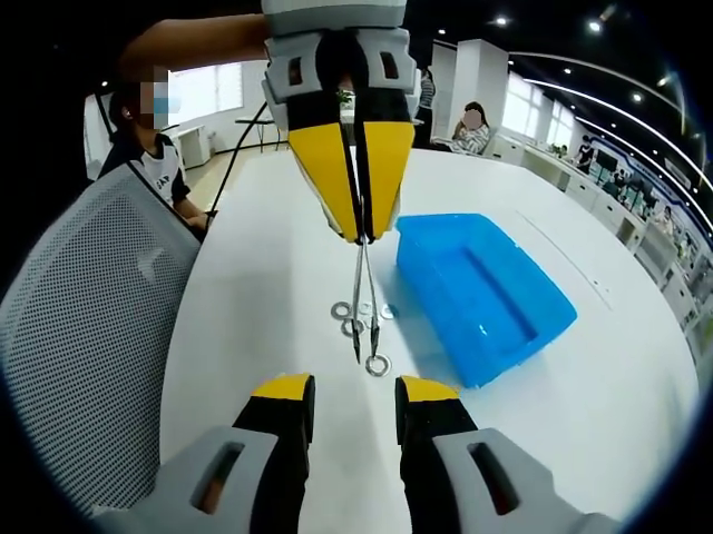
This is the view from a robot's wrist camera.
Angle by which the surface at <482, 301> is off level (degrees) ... 1
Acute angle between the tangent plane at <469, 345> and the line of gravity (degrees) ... 3
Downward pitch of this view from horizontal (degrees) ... 41
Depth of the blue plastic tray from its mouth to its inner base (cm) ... 5.0
